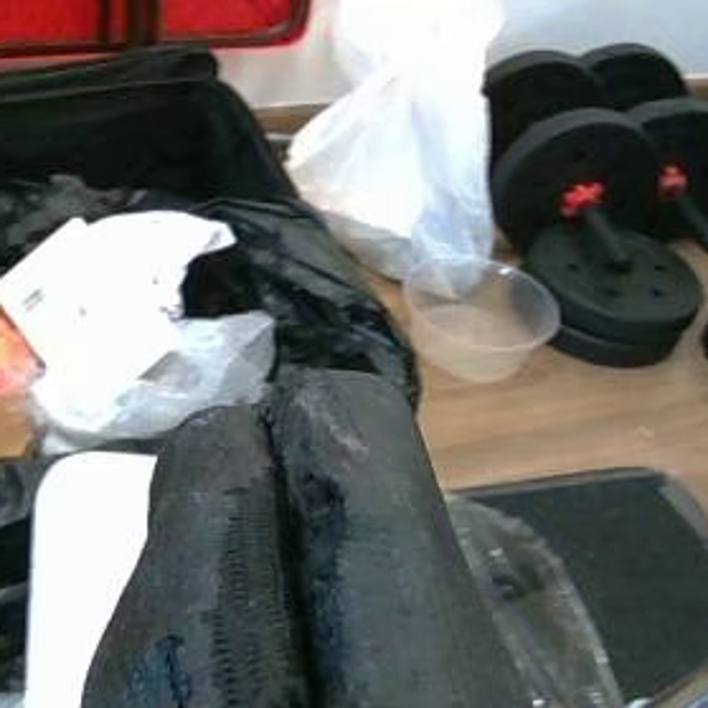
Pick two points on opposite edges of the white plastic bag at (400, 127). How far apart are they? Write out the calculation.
True size ≈ 21.0 cm
Endpoints: (309, 123), (484, 131)
Apparent size = √((484 - 309)² + (131 - 123)²) = 175 px
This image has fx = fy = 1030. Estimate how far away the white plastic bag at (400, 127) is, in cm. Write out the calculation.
Depth = focal length × true size / apparent size = 1030 × 21.0 / 175 = 123.6 cm
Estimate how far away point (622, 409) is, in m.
1.132
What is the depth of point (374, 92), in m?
1.254
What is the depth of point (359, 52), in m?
1.293
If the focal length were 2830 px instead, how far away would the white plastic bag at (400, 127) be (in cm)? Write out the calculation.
Depth = focal length × true size / apparent size = 2830 × 21.0 / 175 = 339.6 cm
